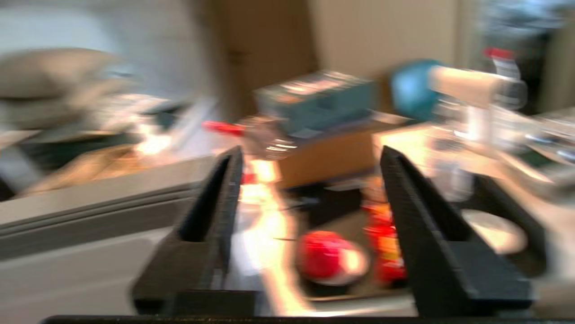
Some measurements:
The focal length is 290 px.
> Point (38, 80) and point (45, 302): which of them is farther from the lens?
Point (38, 80)
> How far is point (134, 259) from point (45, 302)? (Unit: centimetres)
21 cm
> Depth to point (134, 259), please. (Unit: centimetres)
61 cm
